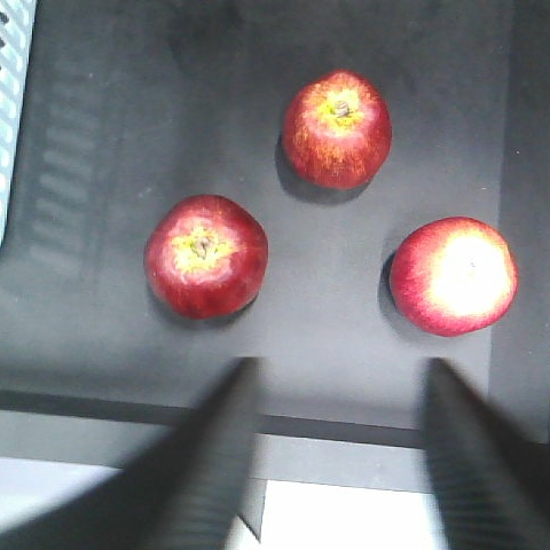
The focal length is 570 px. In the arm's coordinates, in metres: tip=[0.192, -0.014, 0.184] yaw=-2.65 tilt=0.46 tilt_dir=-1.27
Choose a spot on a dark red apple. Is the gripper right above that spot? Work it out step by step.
Dark red apple: at (206, 249)
Going straight down, the gripper lands at: (300, 332)
Gap right in the image ≈ -0.056 m
Gap up in the image ≈ 0.049 m
Image right, in the arm's axes = (cos(yaw), sin(yaw)) = (cos(-2.65), sin(-2.65)) = (-0.882, -0.472)
Image up, in the arm's axes = (-sin(yaw), cos(yaw)) = (0.472, -0.882)
Move = gap right × image right + gap up × image up = -0.056 × (-0.882, -0.472) + 0.049 × (0.472, -0.882) = (0.073, -0.017) m
Goal = tip + move = (0.192, -0.014) + (0.073, -0.017) = (0.265, -0.031) m
Length of the move = √(0.073² + (-0.017)²) = 0.075 m
Lined up (within 0.02 m)? 0.075 ≥ 0.02, so no
